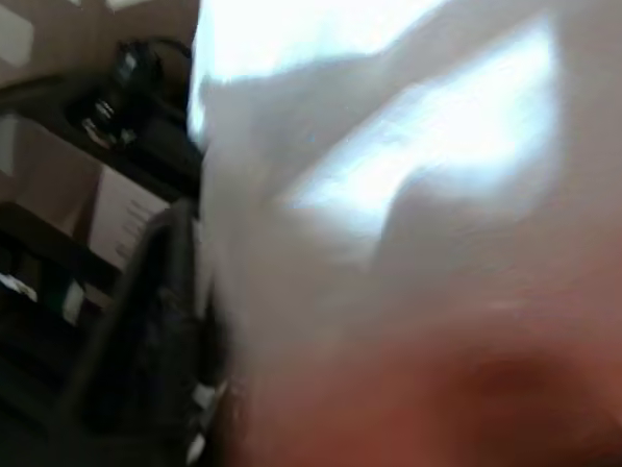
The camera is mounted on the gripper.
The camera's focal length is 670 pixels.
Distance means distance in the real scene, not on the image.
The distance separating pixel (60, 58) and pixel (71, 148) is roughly 0.310 m.
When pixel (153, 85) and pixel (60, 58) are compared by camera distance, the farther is pixel (60, 58).
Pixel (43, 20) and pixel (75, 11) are 0.043 m apart.
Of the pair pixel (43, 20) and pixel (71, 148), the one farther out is pixel (43, 20).
